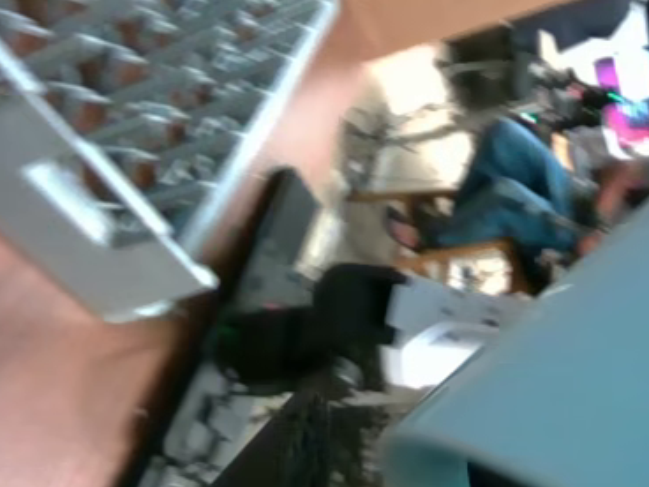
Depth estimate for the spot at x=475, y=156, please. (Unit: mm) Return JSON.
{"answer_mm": 2246}

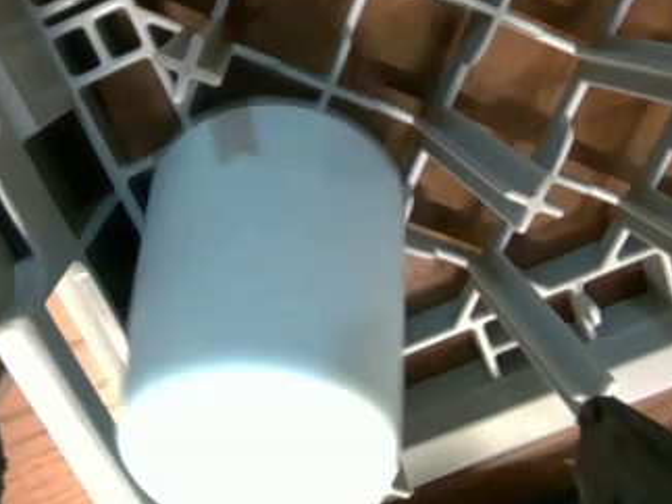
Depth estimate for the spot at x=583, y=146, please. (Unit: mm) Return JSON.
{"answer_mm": 236}

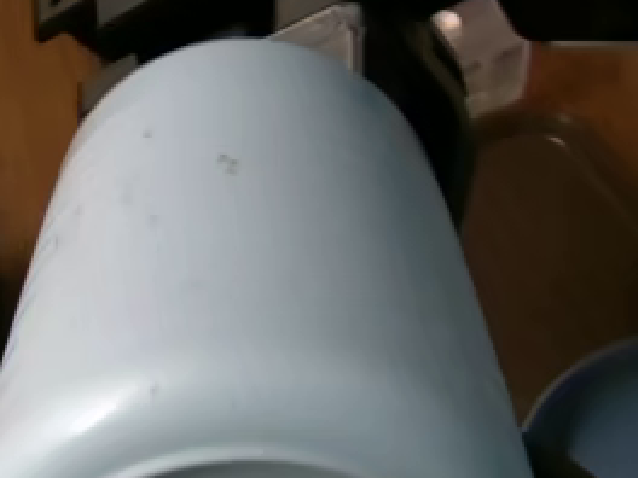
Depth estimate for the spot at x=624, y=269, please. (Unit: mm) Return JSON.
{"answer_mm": 508}

